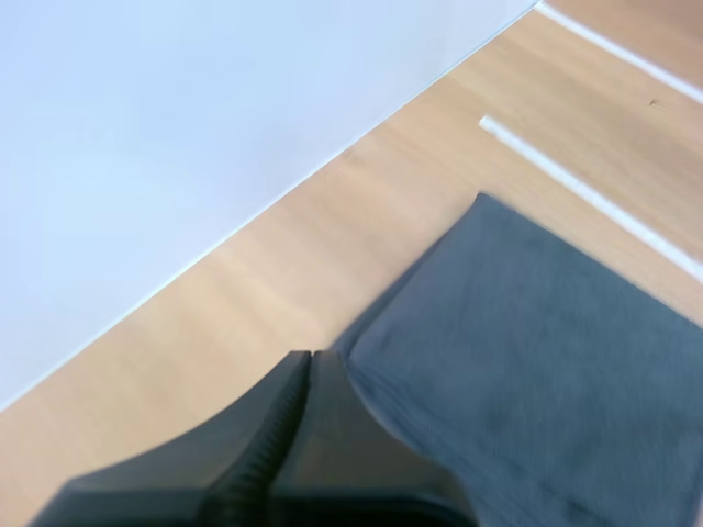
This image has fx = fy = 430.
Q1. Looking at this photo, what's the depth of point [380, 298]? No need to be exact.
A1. 299 mm

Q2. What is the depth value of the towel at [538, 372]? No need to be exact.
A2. 277 mm

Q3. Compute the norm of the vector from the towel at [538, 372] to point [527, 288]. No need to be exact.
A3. 59 mm

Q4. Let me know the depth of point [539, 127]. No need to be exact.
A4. 364 mm

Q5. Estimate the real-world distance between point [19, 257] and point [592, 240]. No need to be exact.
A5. 356 mm

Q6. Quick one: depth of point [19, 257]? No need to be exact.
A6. 199 mm

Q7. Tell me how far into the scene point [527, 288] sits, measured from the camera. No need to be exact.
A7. 300 mm

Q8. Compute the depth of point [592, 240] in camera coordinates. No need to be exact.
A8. 319 mm

